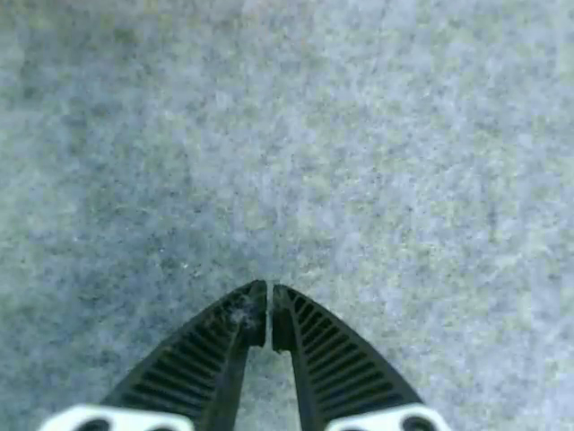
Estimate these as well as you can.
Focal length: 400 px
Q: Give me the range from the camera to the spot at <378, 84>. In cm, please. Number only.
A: 14.5
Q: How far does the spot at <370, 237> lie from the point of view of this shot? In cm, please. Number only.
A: 13.8
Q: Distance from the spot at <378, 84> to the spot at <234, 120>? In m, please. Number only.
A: 0.053
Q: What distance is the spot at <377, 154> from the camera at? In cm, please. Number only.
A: 14.2
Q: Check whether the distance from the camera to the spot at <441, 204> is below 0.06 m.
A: No
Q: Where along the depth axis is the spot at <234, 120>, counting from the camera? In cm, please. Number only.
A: 14.5
